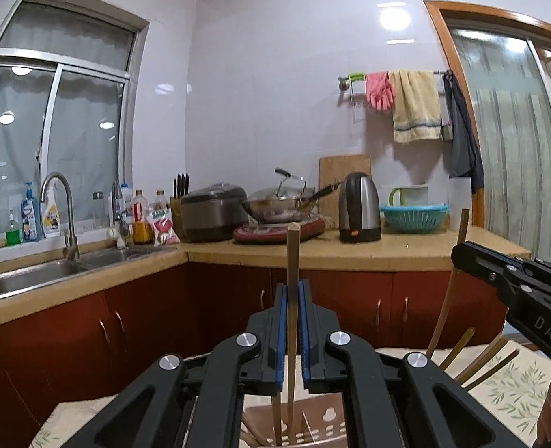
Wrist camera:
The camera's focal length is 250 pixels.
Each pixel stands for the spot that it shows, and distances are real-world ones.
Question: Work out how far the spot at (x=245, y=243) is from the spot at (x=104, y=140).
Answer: About 117.0 cm, straight-line.

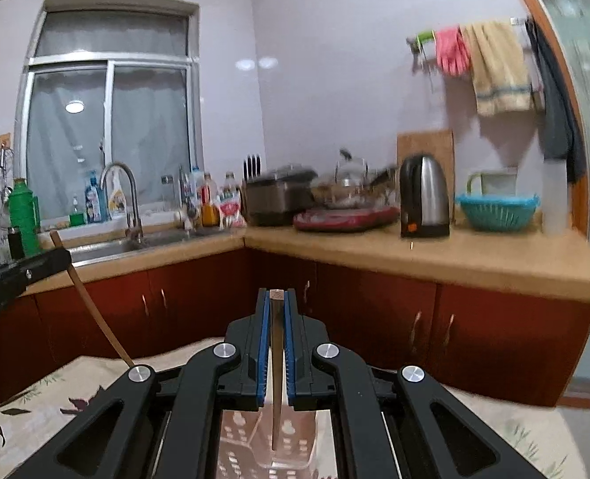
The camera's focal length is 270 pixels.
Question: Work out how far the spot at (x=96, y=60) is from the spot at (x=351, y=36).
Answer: About 145.7 cm, straight-line.

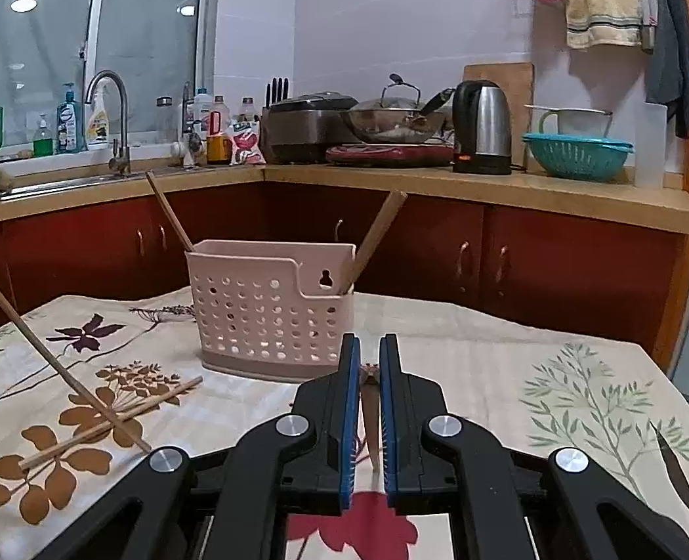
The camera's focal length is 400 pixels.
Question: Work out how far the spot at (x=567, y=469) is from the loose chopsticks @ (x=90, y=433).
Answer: About 42.2 cm, straight-line.

